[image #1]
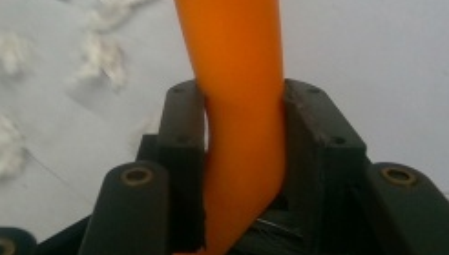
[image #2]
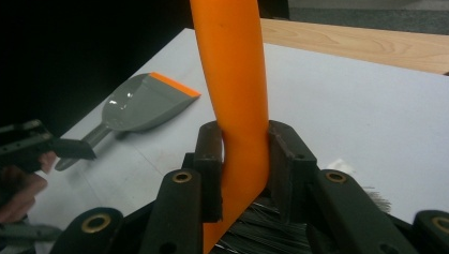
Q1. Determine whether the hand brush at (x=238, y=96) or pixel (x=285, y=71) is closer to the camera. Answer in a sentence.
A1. The hand brush at (x=238, y=96) sits closer.

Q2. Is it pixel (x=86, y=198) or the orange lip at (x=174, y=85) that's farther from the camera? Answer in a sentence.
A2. I think the orange lip at (x=174, y=85).

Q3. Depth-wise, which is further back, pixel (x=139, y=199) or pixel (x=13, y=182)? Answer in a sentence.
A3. The farther one is pixel (x=139, y=199).

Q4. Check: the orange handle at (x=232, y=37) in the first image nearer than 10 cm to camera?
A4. yep

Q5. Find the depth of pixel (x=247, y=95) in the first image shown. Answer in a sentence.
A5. It's about 9.0 cm away.

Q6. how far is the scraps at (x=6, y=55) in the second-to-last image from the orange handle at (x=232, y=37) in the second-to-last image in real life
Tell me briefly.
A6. Around 24.1 cm.

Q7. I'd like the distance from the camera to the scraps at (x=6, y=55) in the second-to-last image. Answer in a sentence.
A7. It's 26.7 cm away.

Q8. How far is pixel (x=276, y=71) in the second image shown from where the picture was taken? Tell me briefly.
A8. Somewhere near 37.8 cm.

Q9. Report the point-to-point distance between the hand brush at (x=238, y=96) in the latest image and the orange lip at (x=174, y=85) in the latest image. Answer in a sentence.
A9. The distance is about 39.1 cm.

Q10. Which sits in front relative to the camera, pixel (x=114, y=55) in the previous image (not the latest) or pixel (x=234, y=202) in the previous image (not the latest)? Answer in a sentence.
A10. Pixel (x=234, y=202) in the previous image (not the latest) is closest.

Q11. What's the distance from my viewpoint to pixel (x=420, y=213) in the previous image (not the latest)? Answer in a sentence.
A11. It's roughly 6.4 cm from the lens.

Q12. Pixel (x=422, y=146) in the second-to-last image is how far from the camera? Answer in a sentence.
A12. It's 20.3 cm away.

